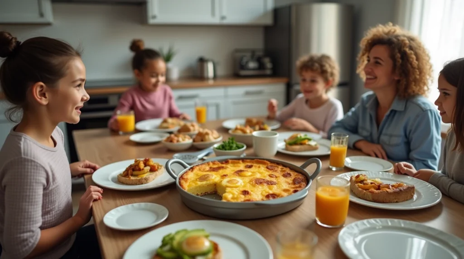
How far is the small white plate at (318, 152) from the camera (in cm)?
171.0
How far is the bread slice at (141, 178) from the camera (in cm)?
129.8
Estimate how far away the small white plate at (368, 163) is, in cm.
152.3
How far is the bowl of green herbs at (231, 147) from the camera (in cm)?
159.5
